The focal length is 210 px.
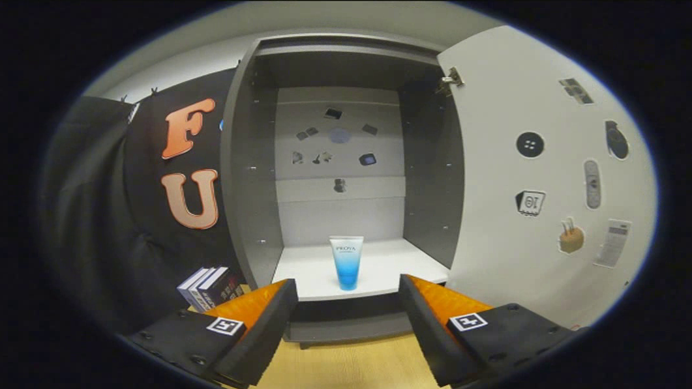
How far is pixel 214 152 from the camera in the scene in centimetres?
74.5

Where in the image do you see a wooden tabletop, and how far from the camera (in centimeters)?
[342,367], 31.6 centimeters

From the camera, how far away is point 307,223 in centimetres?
58.8

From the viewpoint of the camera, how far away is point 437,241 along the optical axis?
1.430ft

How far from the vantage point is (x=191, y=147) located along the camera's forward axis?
2.407 ft

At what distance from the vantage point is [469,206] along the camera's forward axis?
311 millimetres

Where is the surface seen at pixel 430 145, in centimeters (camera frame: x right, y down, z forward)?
(19.2, -13.0, 44.9)

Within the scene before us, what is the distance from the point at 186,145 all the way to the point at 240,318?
0.98 metres

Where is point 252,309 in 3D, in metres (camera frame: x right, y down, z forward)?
(-0.052, 0.071, 0.092)

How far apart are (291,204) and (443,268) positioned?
0.43 m

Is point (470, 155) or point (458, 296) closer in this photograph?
point (458, 296)

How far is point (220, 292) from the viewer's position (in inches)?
17.23

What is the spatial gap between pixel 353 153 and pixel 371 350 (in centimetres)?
59.2

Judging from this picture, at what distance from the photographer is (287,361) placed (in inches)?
12.78

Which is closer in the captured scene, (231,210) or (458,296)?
(458,296)

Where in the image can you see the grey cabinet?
(244,162)

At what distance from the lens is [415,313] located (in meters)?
0.10

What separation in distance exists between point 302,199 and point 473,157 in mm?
436

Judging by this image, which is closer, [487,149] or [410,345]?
[487,149]
